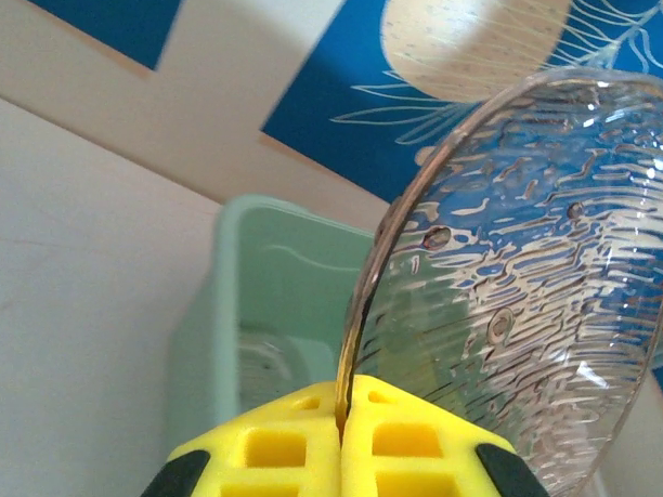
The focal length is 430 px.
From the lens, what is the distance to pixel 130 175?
20.21 inches

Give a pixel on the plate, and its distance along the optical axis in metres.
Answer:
[530,277], 0.139 metres

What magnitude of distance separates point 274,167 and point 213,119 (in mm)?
91

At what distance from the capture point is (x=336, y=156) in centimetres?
51.9

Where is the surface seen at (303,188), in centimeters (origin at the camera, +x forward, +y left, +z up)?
(55.6, 3.6, 7.8)

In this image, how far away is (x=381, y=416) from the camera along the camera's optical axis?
0.073 metres

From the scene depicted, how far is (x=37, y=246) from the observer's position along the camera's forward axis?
1.334 ft

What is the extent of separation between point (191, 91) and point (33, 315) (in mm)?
270

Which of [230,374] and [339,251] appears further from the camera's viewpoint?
[339,251]

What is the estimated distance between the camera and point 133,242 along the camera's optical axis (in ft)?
1.536

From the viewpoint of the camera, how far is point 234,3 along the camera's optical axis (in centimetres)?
39.6

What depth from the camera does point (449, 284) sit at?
0.385 feet

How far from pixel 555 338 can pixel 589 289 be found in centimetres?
2.2

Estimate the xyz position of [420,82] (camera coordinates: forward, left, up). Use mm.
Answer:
(445, -94, 175)

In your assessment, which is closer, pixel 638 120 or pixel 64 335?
pixel 638 120

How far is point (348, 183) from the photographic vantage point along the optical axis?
0.548 metres

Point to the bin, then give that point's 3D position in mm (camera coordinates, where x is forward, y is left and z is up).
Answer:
[260, 298], at (444, 74, -52)

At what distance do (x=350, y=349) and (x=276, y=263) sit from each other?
330 mm

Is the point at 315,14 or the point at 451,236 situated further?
the point at 315,14
